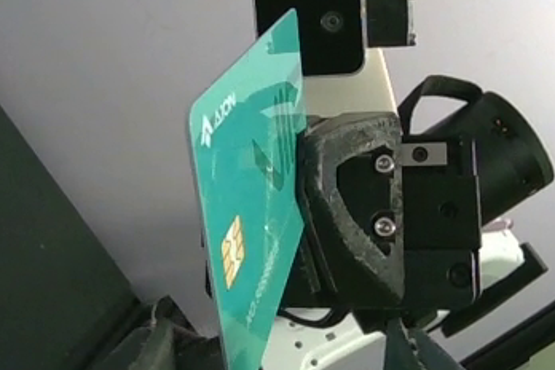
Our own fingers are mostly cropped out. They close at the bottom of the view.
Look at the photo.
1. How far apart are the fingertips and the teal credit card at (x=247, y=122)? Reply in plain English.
Straight-line range from the fingertips to the teal credit card at (x=247, y=122): 39 mm.
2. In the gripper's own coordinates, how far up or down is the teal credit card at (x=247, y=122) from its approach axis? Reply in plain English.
The TCP, moving up or down in the gripper frame to center on the teal credit card at (x=247, y=122), needs to go 28 mm up.
